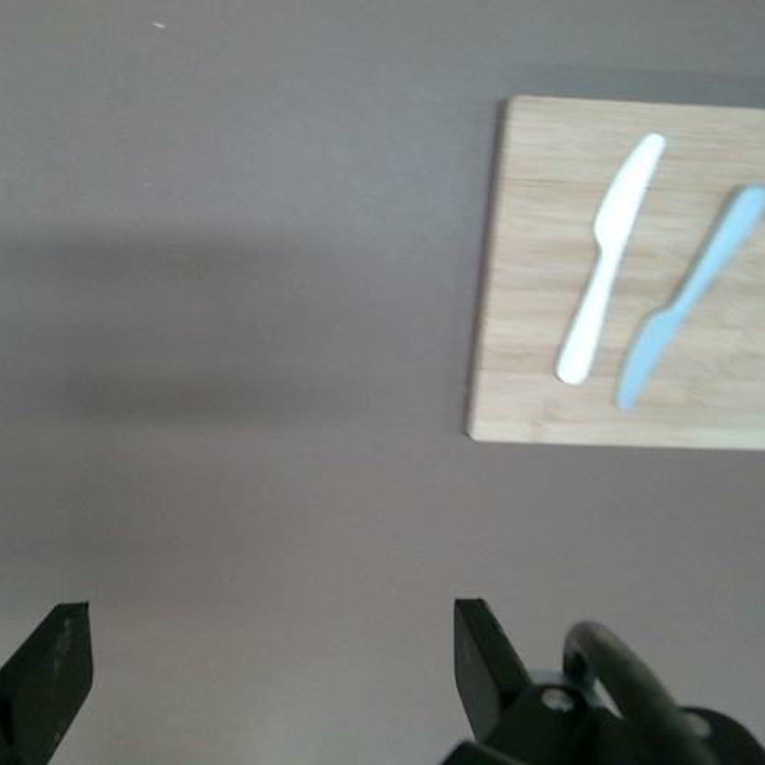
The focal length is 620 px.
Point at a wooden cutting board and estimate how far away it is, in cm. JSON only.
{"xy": [660, 271], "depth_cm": 42.8}
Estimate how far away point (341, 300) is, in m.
0.437
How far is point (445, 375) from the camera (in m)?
0.455
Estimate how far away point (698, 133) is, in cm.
40.5
